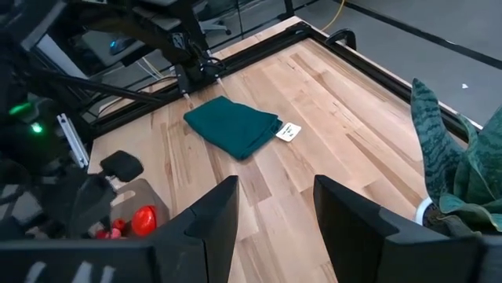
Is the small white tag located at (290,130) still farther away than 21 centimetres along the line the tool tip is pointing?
yep
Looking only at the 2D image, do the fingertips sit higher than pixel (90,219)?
Yep.
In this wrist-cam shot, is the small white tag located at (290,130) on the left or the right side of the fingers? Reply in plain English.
My answer: right.
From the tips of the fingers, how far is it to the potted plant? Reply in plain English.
Something like 22.1 centimetres.
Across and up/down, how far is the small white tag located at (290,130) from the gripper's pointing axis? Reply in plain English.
The gripper should go 6.2 centimetres to the right and 11.3 centimetres down.
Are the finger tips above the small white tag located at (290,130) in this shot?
Nope.
